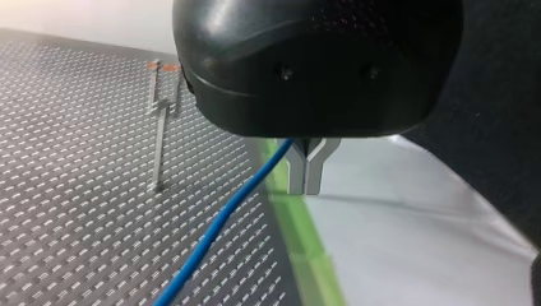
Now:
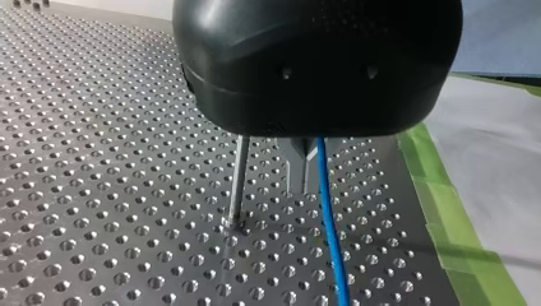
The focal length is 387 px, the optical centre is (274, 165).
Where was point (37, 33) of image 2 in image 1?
out of view
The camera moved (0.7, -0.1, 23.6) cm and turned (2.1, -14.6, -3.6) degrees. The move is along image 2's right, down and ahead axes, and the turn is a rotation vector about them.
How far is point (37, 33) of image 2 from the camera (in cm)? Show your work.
Match in image 1: out of view, so can't triangulate
Estimated depth: about 51.4 cm
